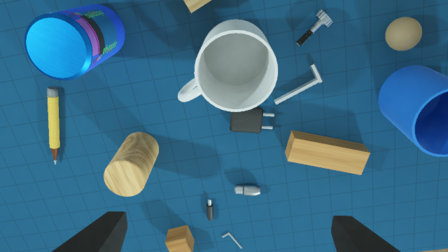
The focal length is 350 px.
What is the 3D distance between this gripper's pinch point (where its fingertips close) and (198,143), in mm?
398

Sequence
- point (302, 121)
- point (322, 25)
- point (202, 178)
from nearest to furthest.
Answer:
point (322, 25)
point (302, 121)
point (202, 178)

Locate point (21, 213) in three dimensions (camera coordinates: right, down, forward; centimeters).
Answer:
(-33.0, 14.4, 56.8)

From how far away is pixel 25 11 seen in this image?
17.41 inches

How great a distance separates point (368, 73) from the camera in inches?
18.20

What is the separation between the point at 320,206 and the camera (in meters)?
0.548

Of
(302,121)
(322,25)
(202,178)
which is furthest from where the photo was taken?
(202,178)

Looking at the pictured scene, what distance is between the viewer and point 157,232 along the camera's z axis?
577 millimetres

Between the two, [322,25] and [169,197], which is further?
[169,197]

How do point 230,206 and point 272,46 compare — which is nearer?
point 272,46

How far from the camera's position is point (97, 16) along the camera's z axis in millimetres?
378

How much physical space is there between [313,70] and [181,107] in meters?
0.185

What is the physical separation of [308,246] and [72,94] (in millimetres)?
440

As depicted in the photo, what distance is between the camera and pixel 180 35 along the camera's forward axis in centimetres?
44.9

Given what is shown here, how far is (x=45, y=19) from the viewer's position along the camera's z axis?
0.326 m

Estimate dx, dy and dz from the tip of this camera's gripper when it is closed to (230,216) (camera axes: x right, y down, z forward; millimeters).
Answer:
(10, 115, 446)

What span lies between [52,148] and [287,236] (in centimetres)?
39.1

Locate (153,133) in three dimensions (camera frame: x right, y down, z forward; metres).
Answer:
(-0.102, 0.011, 0.505)

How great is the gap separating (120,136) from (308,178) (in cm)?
28.9

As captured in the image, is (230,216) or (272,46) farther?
(230,216)

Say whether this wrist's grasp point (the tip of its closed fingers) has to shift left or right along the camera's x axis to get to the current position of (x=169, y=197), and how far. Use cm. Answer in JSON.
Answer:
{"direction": "left", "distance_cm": 8.7}

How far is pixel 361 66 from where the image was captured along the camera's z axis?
18.06 inches

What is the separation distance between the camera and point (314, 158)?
483 millimetres

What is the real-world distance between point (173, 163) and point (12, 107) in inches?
9.48

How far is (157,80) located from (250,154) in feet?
0.566

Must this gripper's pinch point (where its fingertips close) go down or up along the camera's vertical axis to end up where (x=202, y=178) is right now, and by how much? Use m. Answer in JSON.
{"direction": "down", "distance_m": 0.049}

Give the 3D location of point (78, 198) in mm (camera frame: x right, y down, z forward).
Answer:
(-232, 115, 554)
